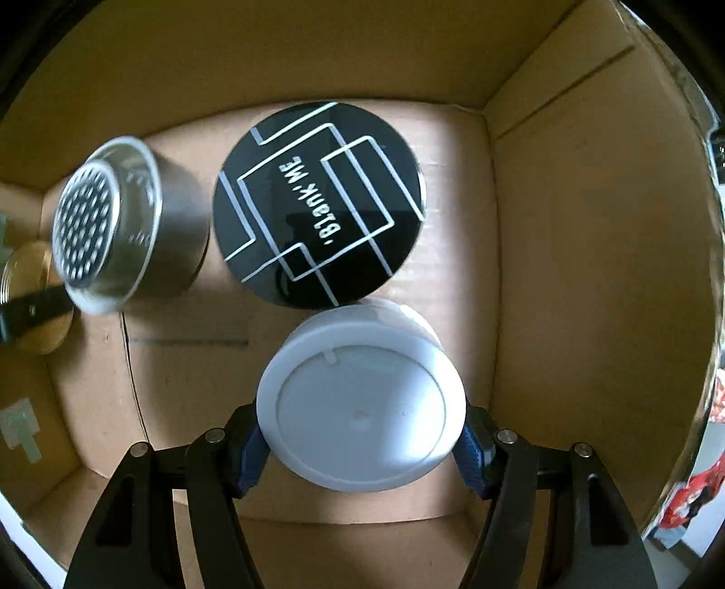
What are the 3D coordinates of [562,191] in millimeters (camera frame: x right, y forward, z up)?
(91, 93, 53)

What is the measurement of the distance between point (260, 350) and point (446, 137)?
0.163m

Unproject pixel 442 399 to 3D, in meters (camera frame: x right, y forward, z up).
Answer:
(0.025, 0.077, -0.027)

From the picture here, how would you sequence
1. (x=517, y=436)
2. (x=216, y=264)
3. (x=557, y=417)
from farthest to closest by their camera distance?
1. (x=216, y=264)
2. (x=557, y=417)
3. (x=517, y=436)

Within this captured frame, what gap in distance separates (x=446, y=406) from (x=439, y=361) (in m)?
0.015

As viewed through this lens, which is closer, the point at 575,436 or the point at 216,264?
the point at 575,436

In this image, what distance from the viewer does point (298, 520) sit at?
15.6 cm

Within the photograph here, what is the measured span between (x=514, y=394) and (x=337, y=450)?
0.115 meters

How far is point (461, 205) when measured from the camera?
5.62 inches

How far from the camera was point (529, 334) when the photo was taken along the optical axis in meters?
0.128

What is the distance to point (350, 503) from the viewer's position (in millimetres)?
157

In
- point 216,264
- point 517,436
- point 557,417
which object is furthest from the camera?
point 216,264

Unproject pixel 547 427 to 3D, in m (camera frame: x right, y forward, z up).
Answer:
(0.096, 0.110, -0.062)

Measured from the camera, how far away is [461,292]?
14.9cm

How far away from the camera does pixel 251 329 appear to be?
142mm

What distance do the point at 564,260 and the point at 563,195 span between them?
30 millimetres

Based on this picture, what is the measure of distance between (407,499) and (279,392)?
14.9 cm

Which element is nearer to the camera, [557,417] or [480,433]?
[480,433]

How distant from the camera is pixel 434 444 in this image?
0.260 ft

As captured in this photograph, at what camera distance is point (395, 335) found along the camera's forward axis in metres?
0.073

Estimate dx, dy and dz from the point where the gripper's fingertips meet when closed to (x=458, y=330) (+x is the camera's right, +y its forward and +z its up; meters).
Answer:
(0.055, 0.022, 0.024)

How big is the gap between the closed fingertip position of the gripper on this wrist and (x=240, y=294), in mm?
79

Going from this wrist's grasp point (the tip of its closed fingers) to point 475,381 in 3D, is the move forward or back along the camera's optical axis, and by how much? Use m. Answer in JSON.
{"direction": "forward", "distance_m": 0.027}

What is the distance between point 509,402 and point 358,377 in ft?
0.395

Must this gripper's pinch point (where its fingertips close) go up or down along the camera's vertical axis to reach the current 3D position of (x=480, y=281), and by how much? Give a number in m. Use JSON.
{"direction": "up", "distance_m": 0.052}

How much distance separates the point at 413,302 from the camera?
0.146 metres

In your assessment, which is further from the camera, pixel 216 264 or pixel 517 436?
pixel 216 264
